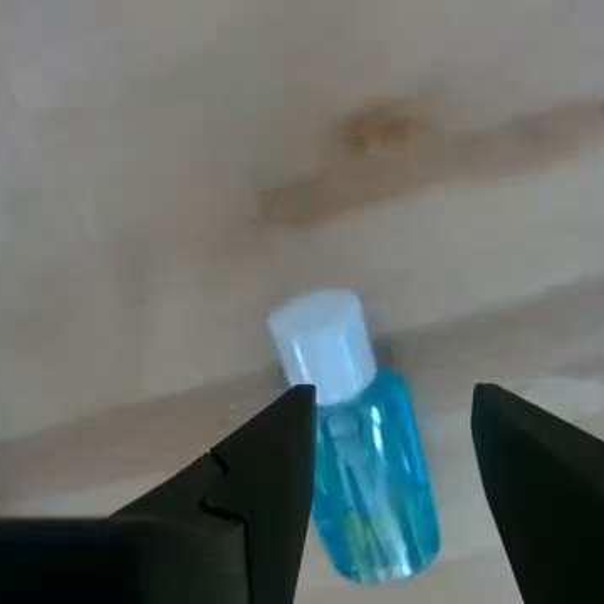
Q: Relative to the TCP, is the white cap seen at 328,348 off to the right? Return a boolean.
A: False
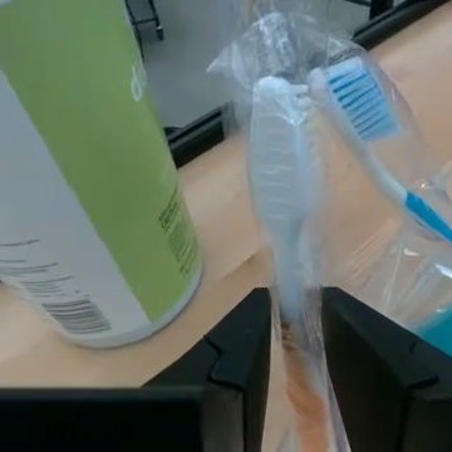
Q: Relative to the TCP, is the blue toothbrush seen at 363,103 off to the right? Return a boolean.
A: True
